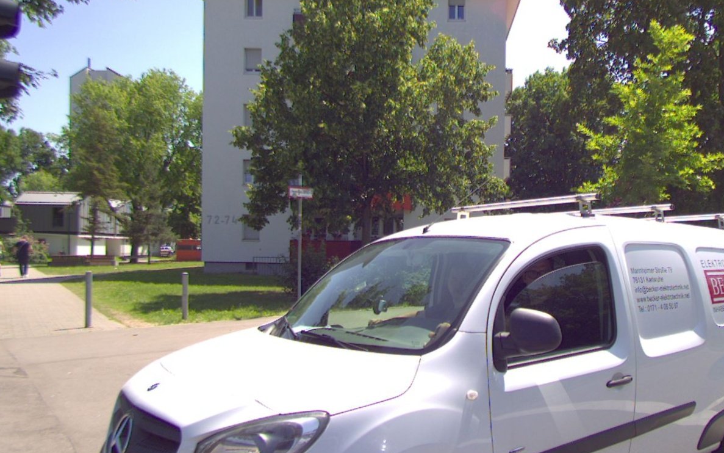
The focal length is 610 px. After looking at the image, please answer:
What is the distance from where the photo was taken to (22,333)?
10006 millimetres

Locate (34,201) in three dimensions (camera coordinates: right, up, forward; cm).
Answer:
(-3711, 264, 7411)

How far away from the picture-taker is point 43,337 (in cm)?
948

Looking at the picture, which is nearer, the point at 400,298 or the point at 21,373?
the point at 400,298

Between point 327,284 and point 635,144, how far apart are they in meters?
10.8

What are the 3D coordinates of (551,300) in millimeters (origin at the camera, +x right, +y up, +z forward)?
(1132, -418, 3483)

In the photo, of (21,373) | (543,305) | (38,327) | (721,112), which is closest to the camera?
(543,305)

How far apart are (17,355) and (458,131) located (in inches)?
466

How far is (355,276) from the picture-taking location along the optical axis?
154 inches

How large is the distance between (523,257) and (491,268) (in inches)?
6.5

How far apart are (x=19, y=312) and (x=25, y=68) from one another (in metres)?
11.0

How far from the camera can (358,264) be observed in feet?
12.7

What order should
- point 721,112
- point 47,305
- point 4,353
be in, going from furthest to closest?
point 721,112 > point 47,305 > point 4,353

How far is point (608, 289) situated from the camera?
10.8 ft

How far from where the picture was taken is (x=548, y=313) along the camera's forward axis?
10.9 ft

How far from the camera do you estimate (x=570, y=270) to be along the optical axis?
12.0 feet

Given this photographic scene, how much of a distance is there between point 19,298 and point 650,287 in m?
17.3

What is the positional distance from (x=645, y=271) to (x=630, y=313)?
362mm

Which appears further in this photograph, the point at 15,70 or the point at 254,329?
the point at 15,70

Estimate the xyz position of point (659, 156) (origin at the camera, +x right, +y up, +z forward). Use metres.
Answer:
(6.20, 1.40, 12.06)

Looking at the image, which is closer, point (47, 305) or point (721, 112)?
point (47, 305)

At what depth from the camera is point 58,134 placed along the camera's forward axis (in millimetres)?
60084

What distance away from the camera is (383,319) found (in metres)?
4.10
